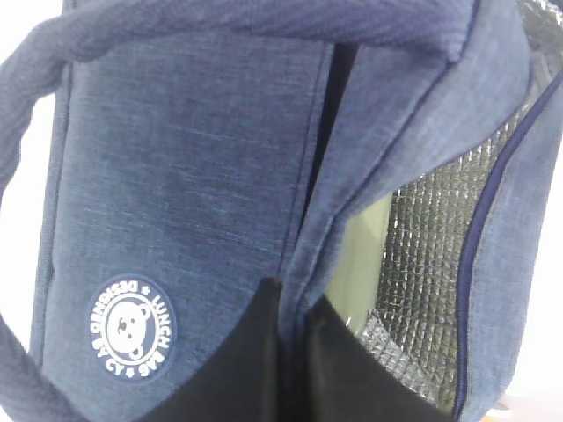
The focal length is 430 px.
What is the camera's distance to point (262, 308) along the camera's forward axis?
0.099 m

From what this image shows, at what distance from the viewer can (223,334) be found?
5.16 inches

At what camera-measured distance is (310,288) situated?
99 mm

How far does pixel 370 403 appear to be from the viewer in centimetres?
6.5

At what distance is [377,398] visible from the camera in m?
0.067

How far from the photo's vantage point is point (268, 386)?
7.1cm

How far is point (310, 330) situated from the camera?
9.1cm

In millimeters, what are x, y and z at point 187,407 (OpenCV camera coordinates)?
(-14, 31, 64)

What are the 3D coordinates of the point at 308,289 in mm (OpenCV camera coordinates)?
(6, 21, 99)

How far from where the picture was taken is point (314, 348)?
0.275ft

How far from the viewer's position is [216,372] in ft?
0.246

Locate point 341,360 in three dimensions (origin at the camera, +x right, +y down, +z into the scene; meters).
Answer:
(0.010, 0.029, 0.079)
